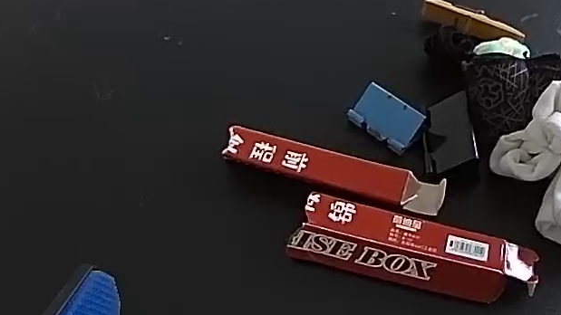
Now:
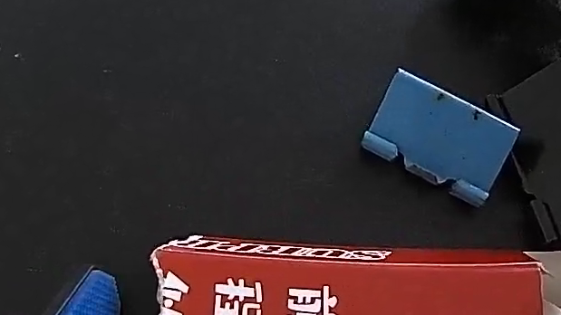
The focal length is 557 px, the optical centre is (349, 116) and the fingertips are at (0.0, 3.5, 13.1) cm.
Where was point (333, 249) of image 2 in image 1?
[314, 145]
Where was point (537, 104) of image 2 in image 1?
[444, 112]
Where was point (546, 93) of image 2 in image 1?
[448, 107]
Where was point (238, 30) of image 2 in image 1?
[302, 55]
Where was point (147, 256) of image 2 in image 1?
[226, 136]
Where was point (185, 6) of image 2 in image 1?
[277, 38]
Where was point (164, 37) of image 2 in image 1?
[263, 50]
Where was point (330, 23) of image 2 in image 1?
[350, 62]
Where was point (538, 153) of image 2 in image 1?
[443, 141]
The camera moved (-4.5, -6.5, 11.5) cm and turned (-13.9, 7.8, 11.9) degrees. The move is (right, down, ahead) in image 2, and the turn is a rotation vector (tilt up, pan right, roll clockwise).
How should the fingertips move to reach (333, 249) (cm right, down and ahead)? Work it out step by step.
Match in image 1: (314, 145)
Lens distortion: small
Corrected for the turn = (314, 145) rotated by (13.9, -7.8, -11.9) degrees = (228, 24)
Shift in y = 24 - 249 = -225 px
Pixels from centre = 24 - 116 = -92 px
Depth = (focal length · move down - pixels from centre · move ahead) / shift = (557 · (-6.5) - (-92) · 11.5) / (-225) = (-3620.5 - (-1058)) / (-225) = -2562.5 / (-225) = 11.4 cm
Right of the camera = (x - centre x) · depth / focal length = (333 - 349) · 11.4 / 557 = -0.3 cm
Down from the camera = (y - centre y) · depth / focal length = (249 - 116) · 11.4 / 557 = 2.7 cm
Offset = (right, down, depth) - fingertips = (-0.3, 2.7, 11.4) - (0.0, 3.5, 13.1) = (-0.3, -0.8, -1.7) cm
Between the fingers? maybe
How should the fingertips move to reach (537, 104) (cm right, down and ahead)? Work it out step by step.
Match in image 1: (444, 112)
Lens distortion: small
Corrected for the turn = (444, 112) rotated by (13.9, -7.8, -11.9) degrees = (352, -37)
Shift in x = 352 - 537 = -185 px
Pixels from centre = 352 - 349 = 3 px
Depth = (focal length · move right - pixels from centre · move ahead) / shift = (557 · (-4.5) - 3 · 11.5) / (-185) = (-2506.5 - 34.5) / (-185) = -2541 / (-185) = 13.7 cm
Right of the camera ≈ 4.8 cm
Down from the camera ≈ -0.3 cm
Offset = (right, down, depth) - fingertips = (4.8, -0.3, 13.7) - (0.0, 3.5, 13.1) = (4.8, -3.8, 0.6) cm
Between the fingers? no
